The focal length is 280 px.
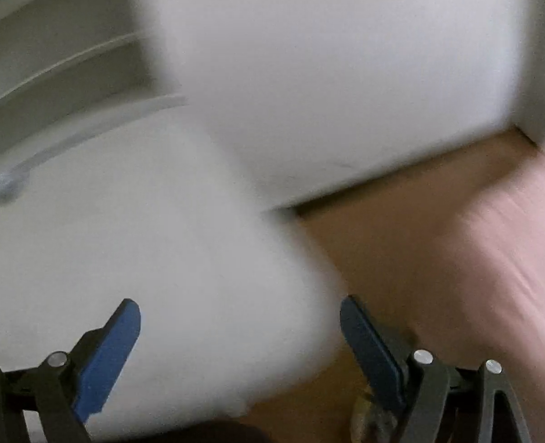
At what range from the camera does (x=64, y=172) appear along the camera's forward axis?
28.5 cm

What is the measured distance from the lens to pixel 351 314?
101 millimetres

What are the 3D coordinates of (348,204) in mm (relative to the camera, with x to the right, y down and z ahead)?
(310, -71, 1106)

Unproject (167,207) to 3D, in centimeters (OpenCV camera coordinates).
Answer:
(-8.8, -1.2, 22.2)

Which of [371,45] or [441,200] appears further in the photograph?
[441,200]

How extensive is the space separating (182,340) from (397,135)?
118.7 centimetres

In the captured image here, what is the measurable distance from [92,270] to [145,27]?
0.495 metres

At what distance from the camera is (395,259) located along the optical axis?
0.908m

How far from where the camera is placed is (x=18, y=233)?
213 millimetres

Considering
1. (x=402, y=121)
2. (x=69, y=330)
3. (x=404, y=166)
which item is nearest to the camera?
(x=69, y=330)

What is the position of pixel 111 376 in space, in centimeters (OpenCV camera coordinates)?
(-5.3, 5.3, 7.2)

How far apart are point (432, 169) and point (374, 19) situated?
0.861 metres

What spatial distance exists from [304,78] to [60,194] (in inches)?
26.66

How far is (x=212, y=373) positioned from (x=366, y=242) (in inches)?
36.09

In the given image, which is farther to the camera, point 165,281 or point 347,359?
point 347,359

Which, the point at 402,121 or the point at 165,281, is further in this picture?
the point at 402,121

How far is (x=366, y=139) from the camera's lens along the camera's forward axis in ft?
3.272

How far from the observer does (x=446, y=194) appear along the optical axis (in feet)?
3.707

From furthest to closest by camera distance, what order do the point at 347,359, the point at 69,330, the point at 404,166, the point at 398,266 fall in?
the point at 404,166 > the point at 398,266 > the point at 347,359 > the point at 69,330

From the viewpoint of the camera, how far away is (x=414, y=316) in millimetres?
564

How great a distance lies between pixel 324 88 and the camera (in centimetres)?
75.8

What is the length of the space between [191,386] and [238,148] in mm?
704

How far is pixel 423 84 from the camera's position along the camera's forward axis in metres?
0.944
